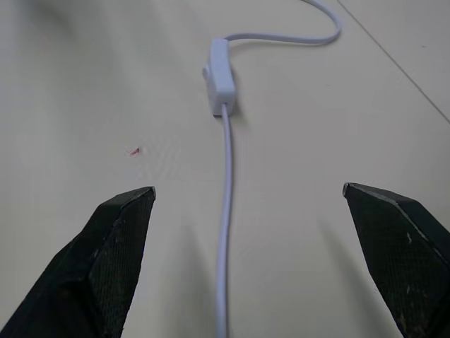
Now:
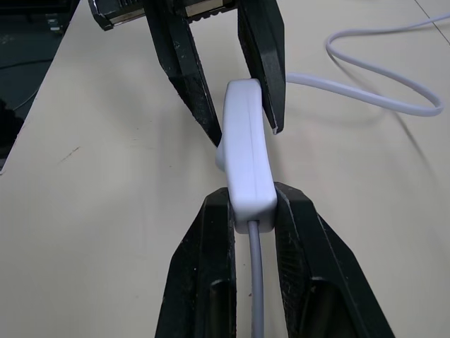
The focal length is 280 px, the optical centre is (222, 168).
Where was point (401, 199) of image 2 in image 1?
[245, 67]
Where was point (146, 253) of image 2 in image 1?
[30, 145]
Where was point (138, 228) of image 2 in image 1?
[20, 129]
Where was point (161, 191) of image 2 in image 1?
[38, 100]
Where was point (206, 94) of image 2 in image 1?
moved
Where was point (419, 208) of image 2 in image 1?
[260, 70]
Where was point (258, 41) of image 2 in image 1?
out of view
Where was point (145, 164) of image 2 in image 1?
[20, 84]
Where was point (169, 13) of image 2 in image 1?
out of view
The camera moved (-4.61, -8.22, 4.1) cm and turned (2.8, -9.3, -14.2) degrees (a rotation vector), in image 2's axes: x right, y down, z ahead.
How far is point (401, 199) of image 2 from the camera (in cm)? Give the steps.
In image 1: (245, 67)
Lens distortion: small
Without the rotation = (245, 67) rotated by (-2.8, 9.3, 14.2) degrees = (314, 93)
Parallax in y = 93 − 199 = -106 px
Pixels from centre = 93 − 168 = -75 px
Depth = (focal length × move down − pixels from centre × move ahead) ÷ parallax = (280 × (-8.22) − (-75) × 4.1) ÷ (-106) = (-2301.6 − (-307.5)) ÷ (-106) = -1994.1 ÷ (-106) = 18.8 cm
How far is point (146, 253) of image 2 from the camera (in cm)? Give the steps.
In image 1: (30, 145)
Lens distortion: small
Without the rotation = (30, 145) rotated by (-2.8, 9.3, 14.2) degrees = (100, 123)
Parallax in y = 123 − 253 = -130 px
Pixels from centre = 123 − 168 = -45 px
Depth = (focal length × move down − pixels from centre × move ahead) ÷ parallax = (280 × (-8.22) − (-45) × 4.1) ÷ (-130) = (-2301.6 − (-184.5)) ÷ (-130) = -2117.1 ÷ (-130) = 16.3 cm
